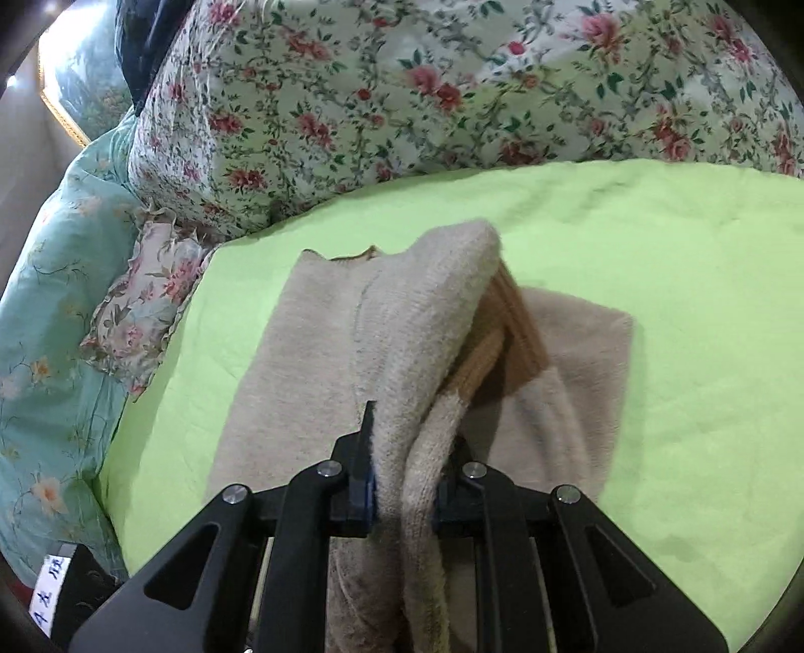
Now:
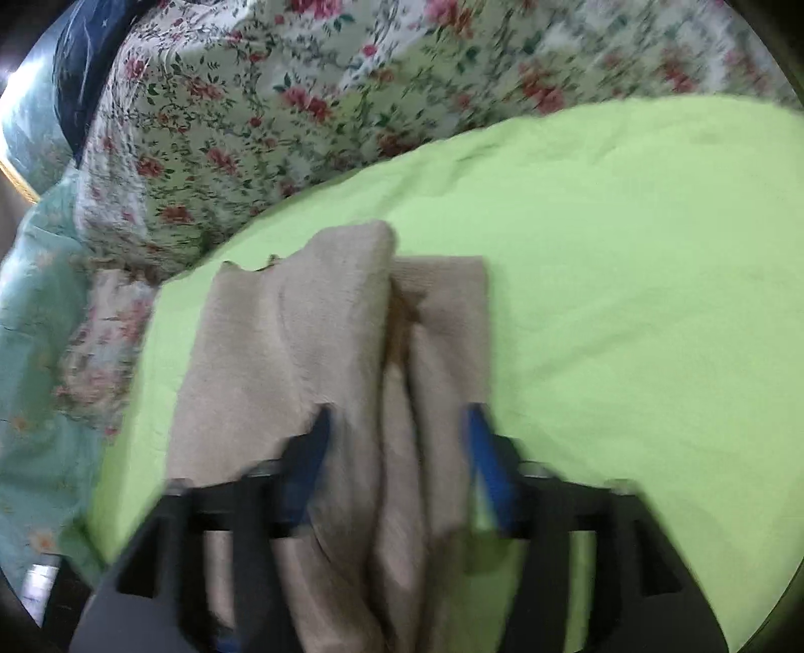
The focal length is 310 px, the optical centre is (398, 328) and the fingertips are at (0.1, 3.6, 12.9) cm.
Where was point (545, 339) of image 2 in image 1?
[671, 407]
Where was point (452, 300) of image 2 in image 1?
[600, 353]
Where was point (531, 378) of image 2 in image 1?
[654, 443]
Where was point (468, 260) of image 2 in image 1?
[619, 315]
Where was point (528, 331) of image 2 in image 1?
[660, 398]
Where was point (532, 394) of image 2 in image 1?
[653, 458]
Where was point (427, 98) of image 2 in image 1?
[561, 113]
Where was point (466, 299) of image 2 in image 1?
[611, 356]
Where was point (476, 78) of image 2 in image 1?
[614, 107]
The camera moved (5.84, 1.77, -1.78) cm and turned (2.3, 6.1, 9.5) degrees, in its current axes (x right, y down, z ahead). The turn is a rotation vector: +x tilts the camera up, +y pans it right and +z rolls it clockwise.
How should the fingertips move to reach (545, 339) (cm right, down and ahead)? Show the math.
In image 1: (671, 407)
Lens distortion: too large to triangulate
Depth by eye ≈ 14.3 cm
Right of the camera ≈ 7.4 cm
Down from the camera ≈ 0.5 cm
From the fingertips = (right, down, depth) - fingertips = (7.4, 0.5, 14.3) - (0.1, 3.6, 12.9) = (7.3, -3.1, 1.4) cm
Would the fingertips close on that exact spot? no
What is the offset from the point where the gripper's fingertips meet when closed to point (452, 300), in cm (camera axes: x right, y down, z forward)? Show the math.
In image 1: (600, 353)
Lens distortion: too large to triangulate
Depth by eye ≈ 15.5 cm
Right of the camera = (x - centre x) × depth / focal length = (452 - 398) × 15.5 / 310 = 2.7 cm
Down from the camera = (y - centre y) × depth / focal length = (300 - 328) × 15.5 / 310 = -1.4 cm
From the fingertips = (right, down, depth) - fingertips = (2.7, -1.4, 15.5) - (0.1, 3.6, 12.9) = (2.6, -5.0, 2.6) cm
Would the fingertips close on that exact spot? no
